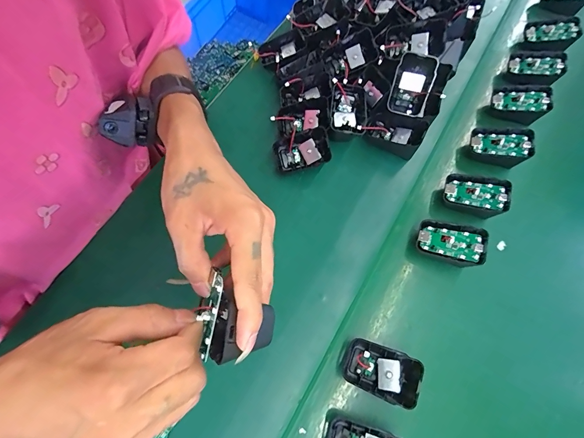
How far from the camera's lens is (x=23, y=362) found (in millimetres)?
176

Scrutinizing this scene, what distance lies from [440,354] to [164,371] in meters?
0.305

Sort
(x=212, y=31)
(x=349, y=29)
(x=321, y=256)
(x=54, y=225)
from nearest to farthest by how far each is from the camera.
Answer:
(x=54, y=225) < (x=321, y=256) < (x=349, y=29) < (x=212, y=31)

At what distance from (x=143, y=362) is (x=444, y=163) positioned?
1.341 ft

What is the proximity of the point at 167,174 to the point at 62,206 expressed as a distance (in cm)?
14.2

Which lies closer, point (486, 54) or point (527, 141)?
point (527, 141)

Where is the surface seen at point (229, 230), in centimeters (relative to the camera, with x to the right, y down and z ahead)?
(-4.1, 0.8, 20.9)

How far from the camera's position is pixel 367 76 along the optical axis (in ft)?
1.317

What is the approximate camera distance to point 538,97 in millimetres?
428

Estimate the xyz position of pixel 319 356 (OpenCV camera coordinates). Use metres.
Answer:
(0.028, 0.138, 0.318)

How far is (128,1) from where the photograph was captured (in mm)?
262

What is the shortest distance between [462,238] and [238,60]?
84.9cm

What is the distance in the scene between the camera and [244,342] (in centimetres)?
19.6

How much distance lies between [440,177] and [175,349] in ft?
1.224

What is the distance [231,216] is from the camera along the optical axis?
0.207 m

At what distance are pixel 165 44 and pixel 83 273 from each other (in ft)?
0.886

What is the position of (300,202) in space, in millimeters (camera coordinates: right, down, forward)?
(10, -21, 389)

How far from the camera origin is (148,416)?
0.176 meters

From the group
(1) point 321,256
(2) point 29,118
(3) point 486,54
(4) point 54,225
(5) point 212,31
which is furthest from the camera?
(5) point 212,31

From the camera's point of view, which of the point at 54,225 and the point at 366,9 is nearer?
the point at 54,225

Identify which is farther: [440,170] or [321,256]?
[440,170]

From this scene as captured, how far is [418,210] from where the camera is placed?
397mm

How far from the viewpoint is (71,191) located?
0.957 feet
